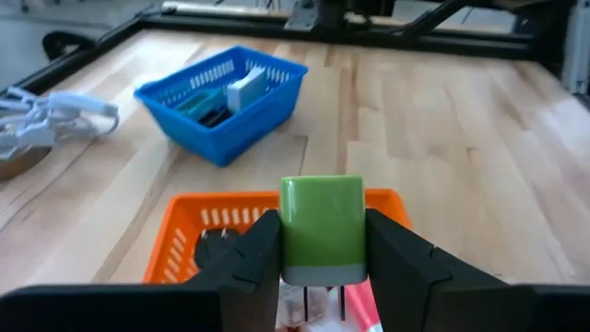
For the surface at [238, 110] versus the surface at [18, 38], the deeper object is the surface at [18, 38].
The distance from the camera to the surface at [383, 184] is 28.5 cm.
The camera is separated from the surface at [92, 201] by 26.2 cm.
